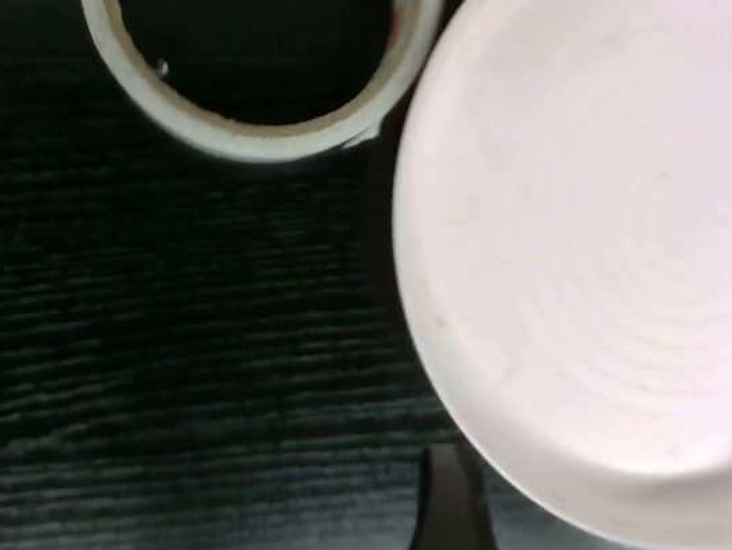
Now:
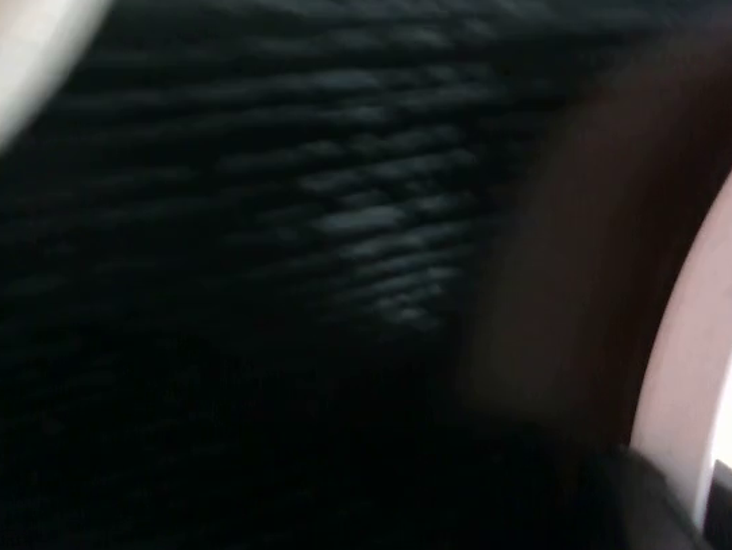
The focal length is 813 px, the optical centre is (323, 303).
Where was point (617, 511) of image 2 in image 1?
on the gripper
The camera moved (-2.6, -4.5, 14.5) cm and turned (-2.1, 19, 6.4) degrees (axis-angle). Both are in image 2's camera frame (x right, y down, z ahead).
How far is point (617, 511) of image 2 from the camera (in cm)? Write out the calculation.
Same point in image 1: it moves with the camera, so can't triangulate
Depth ≈ 9.3 cm
